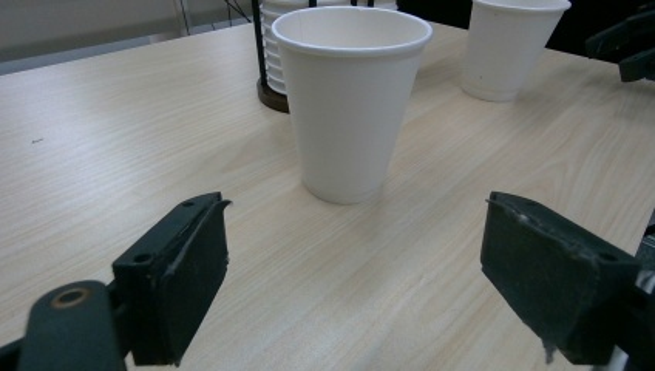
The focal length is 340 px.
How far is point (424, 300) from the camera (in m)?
0.175
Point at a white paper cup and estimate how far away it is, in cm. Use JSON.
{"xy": [335, 101], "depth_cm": 17.3}
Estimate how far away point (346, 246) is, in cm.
20.2
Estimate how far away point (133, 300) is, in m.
0.064
